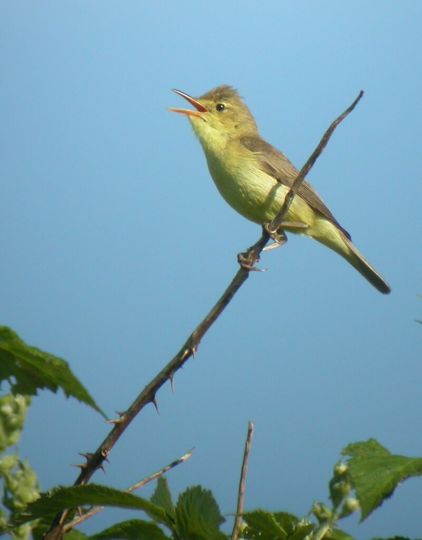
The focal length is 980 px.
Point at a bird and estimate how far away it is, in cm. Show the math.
Location: (262, 175)
Edge pixels: (177, 90), (384, 294)
Size in the image = √((384 - 177)² + (294 - 90)²) = 291 px
Physical size ≈ 12.3 cm
Depth = focal length × physical size / size in the image = 980 × 12.3 / 291 = 41.4 cm
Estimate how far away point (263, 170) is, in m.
0.395
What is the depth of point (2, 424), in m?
0.197
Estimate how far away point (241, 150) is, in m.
0.402
